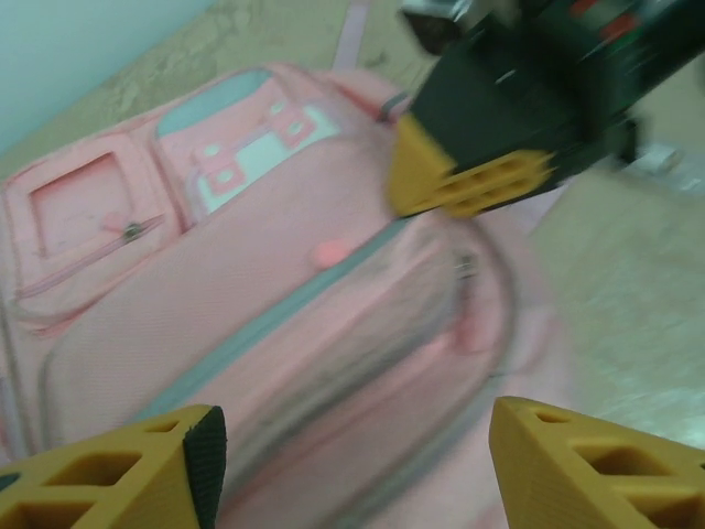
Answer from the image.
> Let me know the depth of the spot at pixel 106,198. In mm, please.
315
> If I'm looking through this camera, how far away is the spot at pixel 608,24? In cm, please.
13
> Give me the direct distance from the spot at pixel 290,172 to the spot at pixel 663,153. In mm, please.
337
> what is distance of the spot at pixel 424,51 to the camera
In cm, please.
25
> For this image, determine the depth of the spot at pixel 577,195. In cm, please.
36
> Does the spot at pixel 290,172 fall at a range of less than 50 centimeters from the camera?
Yes.
